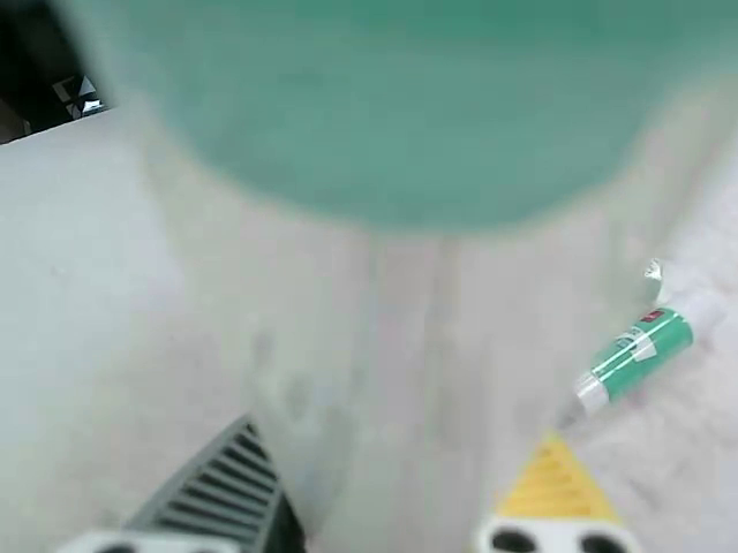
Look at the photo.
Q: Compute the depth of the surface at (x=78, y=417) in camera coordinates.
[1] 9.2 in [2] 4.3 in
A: [1] 9.2 in
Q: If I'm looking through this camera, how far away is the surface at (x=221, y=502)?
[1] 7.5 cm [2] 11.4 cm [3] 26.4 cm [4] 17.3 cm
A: [1] 7.5 cm
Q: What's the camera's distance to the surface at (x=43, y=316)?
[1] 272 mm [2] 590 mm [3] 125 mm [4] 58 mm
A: [1] 272 mm
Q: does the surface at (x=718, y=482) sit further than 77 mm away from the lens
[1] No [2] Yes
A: [2] Yes
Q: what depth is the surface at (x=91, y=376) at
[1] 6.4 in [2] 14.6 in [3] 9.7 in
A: [3] 9.7 in
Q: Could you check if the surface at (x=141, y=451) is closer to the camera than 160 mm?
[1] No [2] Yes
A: [1] No
